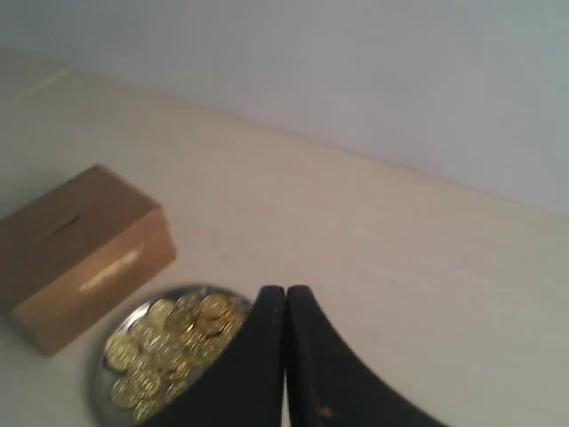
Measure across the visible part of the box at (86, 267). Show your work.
True size ≈ 17.2 cm
Edges: (33, 200), (116, 305)
Apparent size = sqrt((116 - 33)^2 + (305 - 200)^2) = 134 px
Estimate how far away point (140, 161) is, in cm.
76.4
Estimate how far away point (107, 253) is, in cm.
49.6
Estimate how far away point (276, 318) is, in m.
0.096
